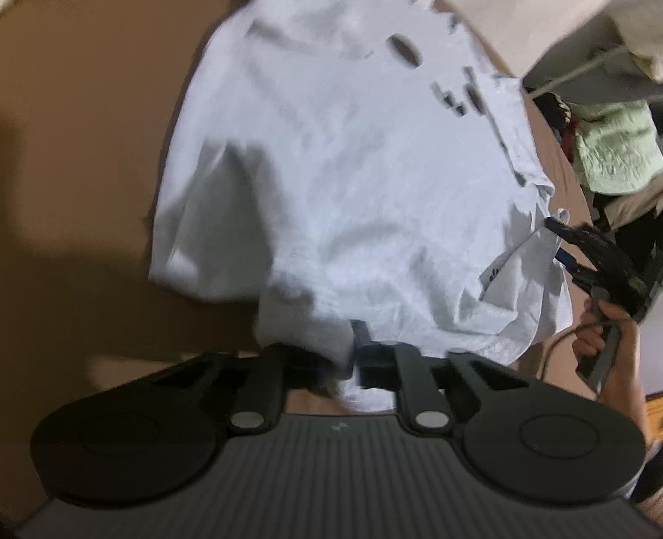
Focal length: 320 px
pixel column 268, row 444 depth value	6 centimetres
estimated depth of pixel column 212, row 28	19 centimetres
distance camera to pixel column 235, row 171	17 centimetres
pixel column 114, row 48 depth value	14 centimetres
